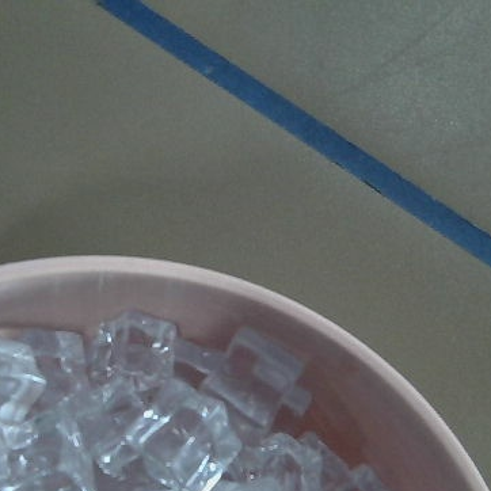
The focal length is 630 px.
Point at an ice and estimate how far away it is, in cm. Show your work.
Pixel: (185, 441)
Opposite edges: (147, 409), (224, 469)
Span in pixels = √((224 − 147)² + (469 − 409)²) = 98 px
Real span ≈ 2.7 cm
Distance = focal length × real span ÷ span in pixels = 630 × 2.7 ÷ 98 = 17.4 cm
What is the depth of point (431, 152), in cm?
24.4
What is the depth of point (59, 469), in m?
0.17
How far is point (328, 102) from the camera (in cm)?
24.2
